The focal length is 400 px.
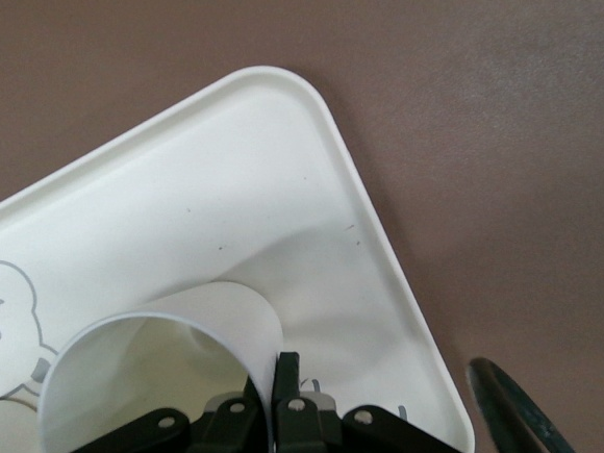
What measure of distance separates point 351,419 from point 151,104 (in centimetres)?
16.7

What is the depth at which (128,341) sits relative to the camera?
0.17 metres

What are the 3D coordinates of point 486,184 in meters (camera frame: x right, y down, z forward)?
(0.084, -0.019, 0.182)

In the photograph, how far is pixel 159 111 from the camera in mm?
197

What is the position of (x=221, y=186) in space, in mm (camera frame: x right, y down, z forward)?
(-39, -19, 195)

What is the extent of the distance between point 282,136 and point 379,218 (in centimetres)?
5.9

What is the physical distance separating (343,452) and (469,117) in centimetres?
14.6

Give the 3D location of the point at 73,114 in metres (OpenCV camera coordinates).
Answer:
(-0.116, -0.057, 0.203)

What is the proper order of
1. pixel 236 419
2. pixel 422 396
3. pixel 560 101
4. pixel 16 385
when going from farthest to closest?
pixel 16 385 > pixel 422 396 > pixel 560 101 > pixel 236 419

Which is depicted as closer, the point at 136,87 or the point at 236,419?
the point at 236,419

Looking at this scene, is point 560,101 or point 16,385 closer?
point 560,101

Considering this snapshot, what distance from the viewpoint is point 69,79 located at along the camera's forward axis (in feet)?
0.66

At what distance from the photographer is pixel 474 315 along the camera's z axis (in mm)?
190

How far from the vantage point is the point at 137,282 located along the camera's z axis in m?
0.21

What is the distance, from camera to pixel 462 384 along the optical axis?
0.20 m

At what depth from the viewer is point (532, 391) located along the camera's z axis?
19.0cm

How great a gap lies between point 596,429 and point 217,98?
23.7 centimetres

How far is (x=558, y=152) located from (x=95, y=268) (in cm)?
23.1

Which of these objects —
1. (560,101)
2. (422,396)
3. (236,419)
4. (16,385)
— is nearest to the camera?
(236,419)

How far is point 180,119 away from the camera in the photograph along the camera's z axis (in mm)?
190

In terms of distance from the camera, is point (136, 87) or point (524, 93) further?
point (136, 87)

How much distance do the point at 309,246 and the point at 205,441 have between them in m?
0.11

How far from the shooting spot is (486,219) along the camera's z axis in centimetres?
18.4
